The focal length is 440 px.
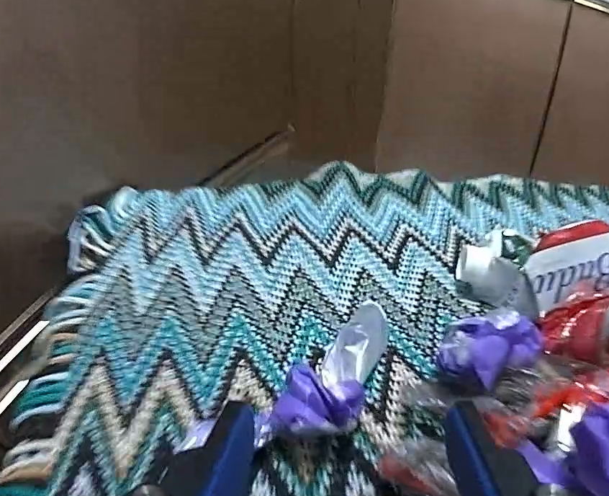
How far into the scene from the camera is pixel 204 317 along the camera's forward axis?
24.9cm

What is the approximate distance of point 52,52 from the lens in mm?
259

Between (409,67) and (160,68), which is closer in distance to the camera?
(160,68)

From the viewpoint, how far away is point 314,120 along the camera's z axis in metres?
0.773

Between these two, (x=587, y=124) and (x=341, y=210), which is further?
(x=587, y=124)

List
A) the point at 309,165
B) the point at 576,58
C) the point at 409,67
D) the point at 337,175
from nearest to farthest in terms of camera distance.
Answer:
the point at 337,175, the point at 309,165, the point at 576,58, the point at 409,67

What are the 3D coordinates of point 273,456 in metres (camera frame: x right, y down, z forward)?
(-0.015, 0.090, 0.177)

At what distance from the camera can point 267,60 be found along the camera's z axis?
0.553m

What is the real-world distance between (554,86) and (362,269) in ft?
3.260

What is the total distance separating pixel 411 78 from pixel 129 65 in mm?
939

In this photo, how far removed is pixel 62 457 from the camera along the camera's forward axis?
162mm

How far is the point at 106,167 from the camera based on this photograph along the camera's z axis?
35.4 cm

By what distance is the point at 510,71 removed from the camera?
99.1cm

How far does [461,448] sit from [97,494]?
149mm

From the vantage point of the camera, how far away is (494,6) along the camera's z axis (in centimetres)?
92.3

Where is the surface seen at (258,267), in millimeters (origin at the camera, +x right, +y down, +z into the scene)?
(-30, 13, 291)

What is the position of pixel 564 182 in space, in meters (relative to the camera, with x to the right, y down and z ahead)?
(0.709, -0.200, 1.066)

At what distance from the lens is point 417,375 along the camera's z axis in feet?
0.717

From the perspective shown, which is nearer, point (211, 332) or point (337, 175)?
point (211, 332)

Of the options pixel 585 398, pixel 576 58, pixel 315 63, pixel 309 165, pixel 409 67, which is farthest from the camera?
pixel 409 67

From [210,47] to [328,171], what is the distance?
199mm

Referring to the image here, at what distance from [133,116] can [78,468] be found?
300 millimetres

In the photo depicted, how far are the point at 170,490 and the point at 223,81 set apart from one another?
1.552ft
